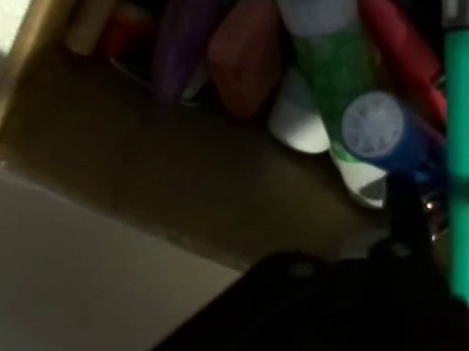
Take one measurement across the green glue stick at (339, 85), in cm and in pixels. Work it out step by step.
Real size ≈ 1.8 cm
Edge pixels: (312, 95), (376, 74)
Apparent size = √((376 - 312)² + (95 - 74)²) = 67 px
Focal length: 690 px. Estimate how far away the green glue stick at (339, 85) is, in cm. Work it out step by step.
Distance = focal length × real size / apparent size = 690 × 1.8 / 67 = 18.5 cm
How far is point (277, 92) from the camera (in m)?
0.207
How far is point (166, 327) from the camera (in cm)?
20.1
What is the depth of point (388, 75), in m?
0.188
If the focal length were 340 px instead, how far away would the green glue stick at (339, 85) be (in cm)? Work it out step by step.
Distance = focal length × real size / apparent size = 340 × 1.8 / 67 = 9.1 cm
